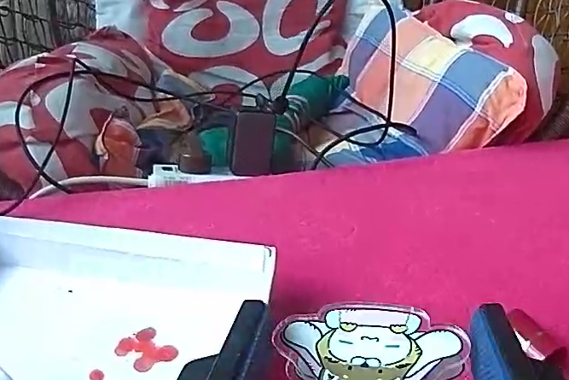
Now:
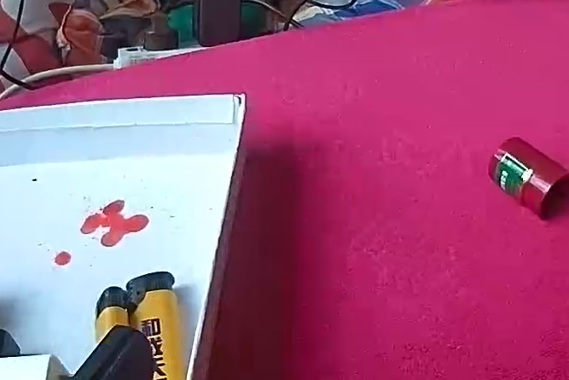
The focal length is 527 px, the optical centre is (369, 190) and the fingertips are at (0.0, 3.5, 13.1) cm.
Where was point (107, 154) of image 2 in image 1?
[141, 280]
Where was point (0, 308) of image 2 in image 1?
out of view
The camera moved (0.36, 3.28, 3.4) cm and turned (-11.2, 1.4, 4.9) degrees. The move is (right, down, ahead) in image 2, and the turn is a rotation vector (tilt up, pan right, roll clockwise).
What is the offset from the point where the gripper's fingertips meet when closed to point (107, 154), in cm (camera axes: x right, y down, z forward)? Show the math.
In image 1: (141, 280)
Lens distortion: too large to triangulate
Depth by eye ≈ 31.0 cm
Right of the camera ≈ -16.9 cm
Down from the camera ≈ -2.3 cm
Offset = (right, down, depth) - fingertips = (-16.9, -2.3, 31.0) - (0.0, 3.5, 13.1) = (-16.9, -5.8, 17.9) cm
Between the fingers? no
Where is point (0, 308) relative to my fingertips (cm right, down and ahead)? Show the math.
In image 1: out of view, so can't triangulate
Depth by eye ≈ 21.7 cm
Right of the camera ≈ -19.0 cm
Down from the camera ≈ 6.1 cm
Offset = (right, down, depth) - fingertips = (-19.0, 6.1, 21.7) - (0.0, 3.5, 13.1) = (-19.0, 2.6, 8.6) cm
Between the fingers? no
